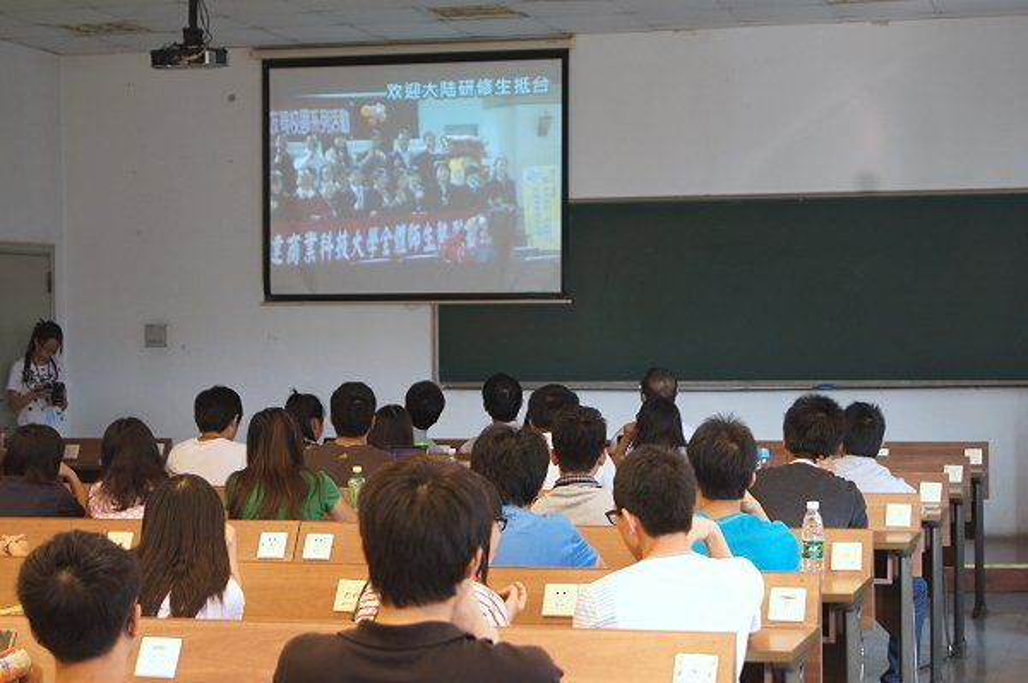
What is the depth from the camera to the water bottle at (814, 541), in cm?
676.7
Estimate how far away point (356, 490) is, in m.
8.622
